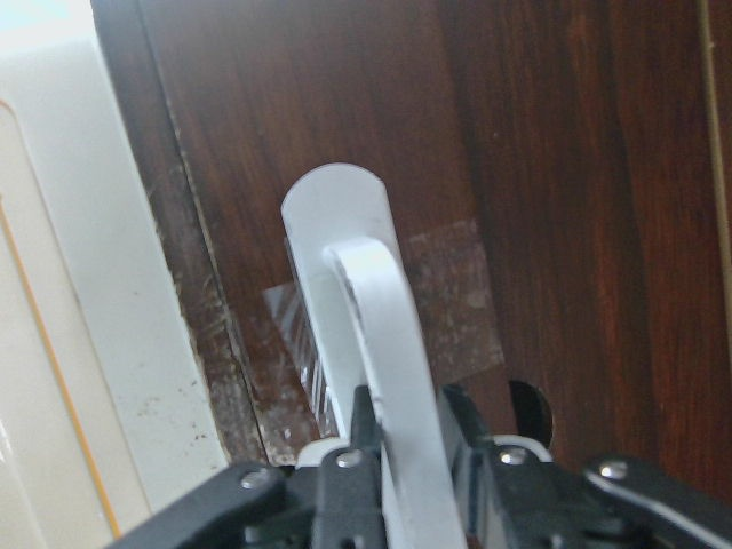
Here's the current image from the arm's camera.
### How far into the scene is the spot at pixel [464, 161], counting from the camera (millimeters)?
Its depth is about 173 millimetres.

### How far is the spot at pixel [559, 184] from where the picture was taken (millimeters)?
Estimated at 178 millimetres.

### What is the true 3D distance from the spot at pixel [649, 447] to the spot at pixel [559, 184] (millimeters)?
About 104 millimetres.

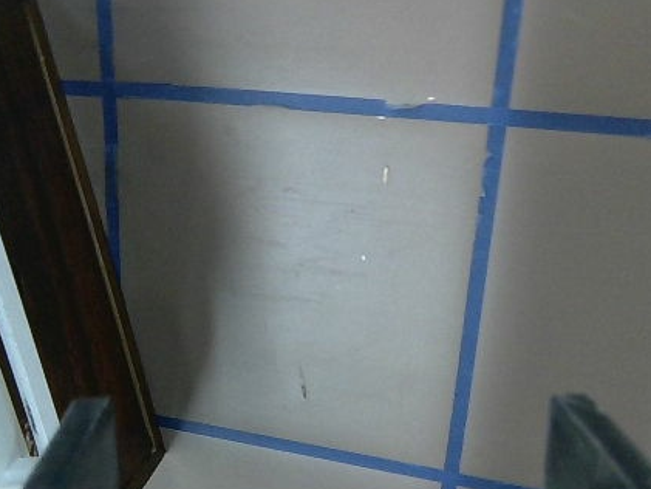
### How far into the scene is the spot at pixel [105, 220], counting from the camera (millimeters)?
Its depth is about 469 millimetres.

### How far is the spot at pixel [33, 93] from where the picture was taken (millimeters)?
Estimated at 419 millimetres.

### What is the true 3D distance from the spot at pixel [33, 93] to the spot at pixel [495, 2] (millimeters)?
About 267 millimetres.

